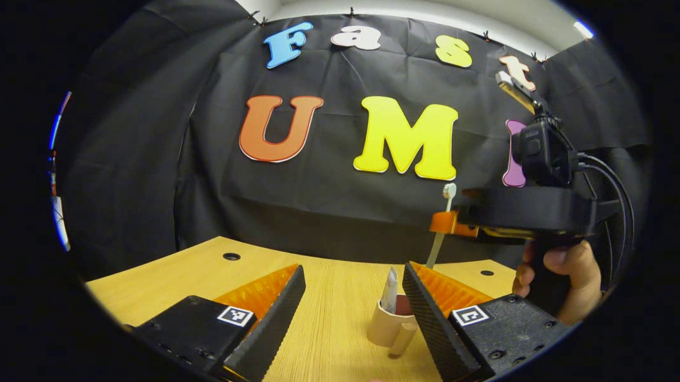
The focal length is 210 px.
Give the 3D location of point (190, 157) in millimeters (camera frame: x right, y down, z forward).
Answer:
(-574, -135, 605)

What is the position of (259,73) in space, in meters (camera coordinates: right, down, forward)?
(-0.344, -0.537, 0.648)

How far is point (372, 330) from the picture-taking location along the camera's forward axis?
9.14 inches

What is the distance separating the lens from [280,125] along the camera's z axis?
0.637 m

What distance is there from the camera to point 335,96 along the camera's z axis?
638mm

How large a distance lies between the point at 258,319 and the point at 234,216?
0.638m

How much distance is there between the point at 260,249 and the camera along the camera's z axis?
576 millimetres

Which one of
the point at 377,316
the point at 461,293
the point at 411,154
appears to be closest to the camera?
the point at 461,293

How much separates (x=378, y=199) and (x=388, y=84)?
1.511ft

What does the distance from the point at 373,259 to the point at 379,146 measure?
0.414m

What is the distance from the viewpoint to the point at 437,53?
24.24 inches

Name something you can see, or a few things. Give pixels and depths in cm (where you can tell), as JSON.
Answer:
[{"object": "desktop", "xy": [335, 343]}, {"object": "cup", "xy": [388, 329], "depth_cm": 20.8}, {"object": "toothbrush", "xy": [436, 250]}, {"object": "toothpaste", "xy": [390, 289]}]

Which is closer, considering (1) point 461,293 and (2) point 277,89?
(1) point 461,293

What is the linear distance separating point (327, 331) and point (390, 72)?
0.866 m

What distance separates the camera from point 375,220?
60.9 centimetres

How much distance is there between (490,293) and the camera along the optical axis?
1.133 feet

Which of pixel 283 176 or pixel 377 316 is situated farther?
pixel 283 176

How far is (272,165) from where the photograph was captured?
62.7cm
